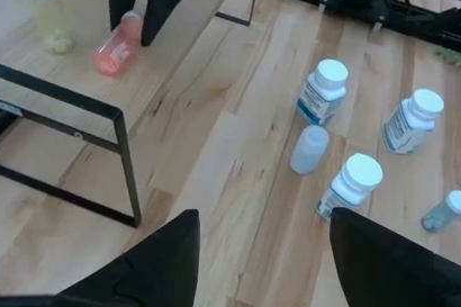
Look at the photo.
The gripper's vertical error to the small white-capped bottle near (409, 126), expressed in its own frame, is 5.9 cm down.
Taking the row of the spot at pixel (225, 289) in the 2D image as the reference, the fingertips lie above it.
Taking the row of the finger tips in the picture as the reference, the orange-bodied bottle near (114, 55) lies above it.
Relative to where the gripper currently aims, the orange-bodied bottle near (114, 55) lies 11.2 cm left and 3.5 cm up.
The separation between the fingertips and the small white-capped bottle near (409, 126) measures 42.0 cm.
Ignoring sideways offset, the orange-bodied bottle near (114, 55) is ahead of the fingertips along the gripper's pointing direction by 22.7 cm.
